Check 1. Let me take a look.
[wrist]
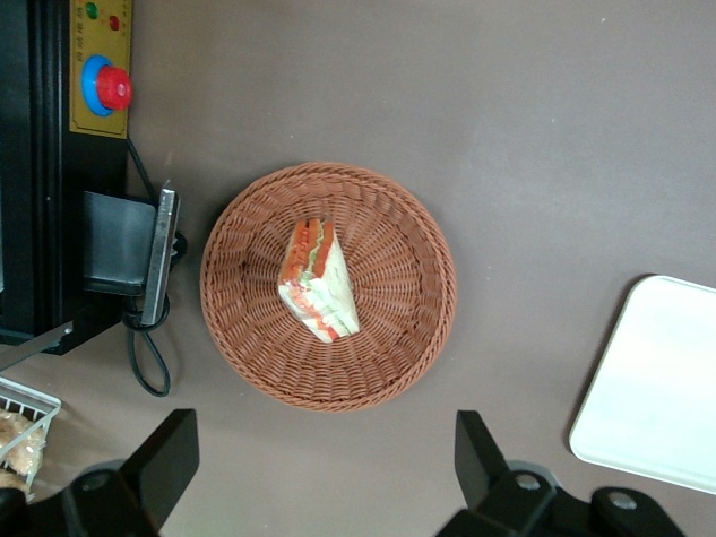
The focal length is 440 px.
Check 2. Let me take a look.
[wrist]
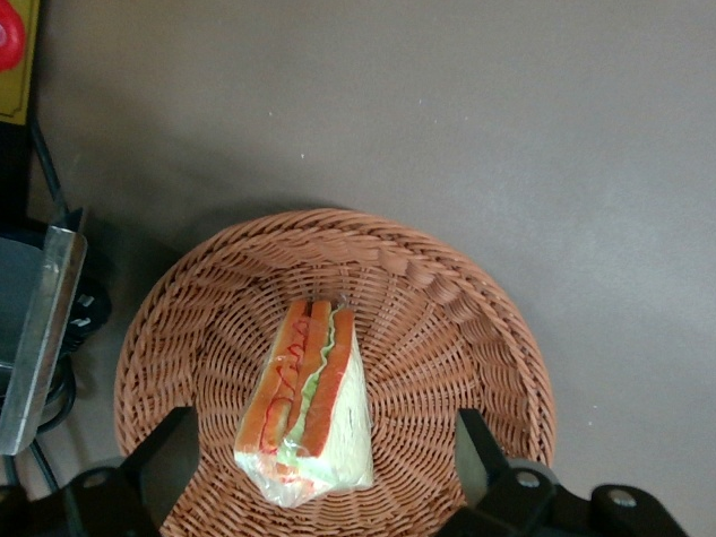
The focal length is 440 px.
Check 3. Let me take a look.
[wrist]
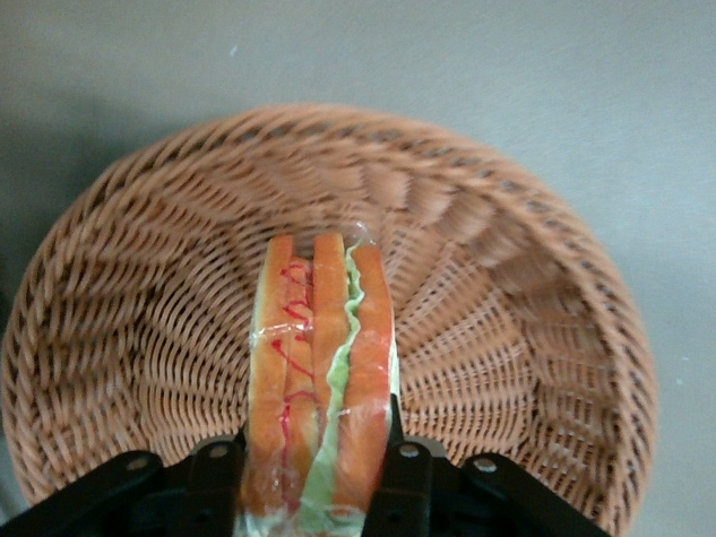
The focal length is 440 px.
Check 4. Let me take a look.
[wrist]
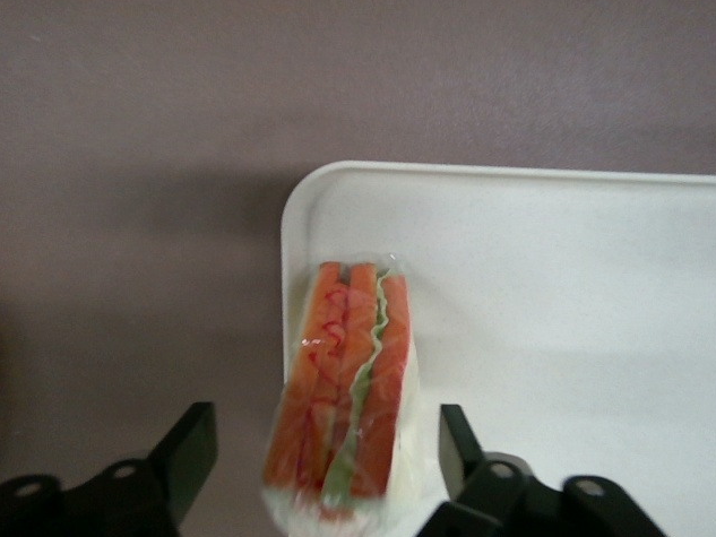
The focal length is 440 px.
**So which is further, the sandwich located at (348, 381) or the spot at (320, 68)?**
The spot at (320, 68)

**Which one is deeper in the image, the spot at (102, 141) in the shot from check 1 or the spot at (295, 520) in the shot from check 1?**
The spot at (295, 520) in the shot from check 1

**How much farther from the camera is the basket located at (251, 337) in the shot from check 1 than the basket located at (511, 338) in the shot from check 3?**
32.6 cm

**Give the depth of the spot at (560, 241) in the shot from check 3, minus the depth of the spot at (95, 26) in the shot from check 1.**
-26.6 cm

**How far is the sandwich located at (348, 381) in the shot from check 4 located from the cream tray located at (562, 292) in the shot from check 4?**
12.5 cm

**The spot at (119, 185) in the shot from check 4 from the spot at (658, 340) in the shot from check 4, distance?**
29.3 cm

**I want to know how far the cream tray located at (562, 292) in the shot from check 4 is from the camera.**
22.1 cm

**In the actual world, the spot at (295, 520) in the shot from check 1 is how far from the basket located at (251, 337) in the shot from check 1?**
29.4 cm

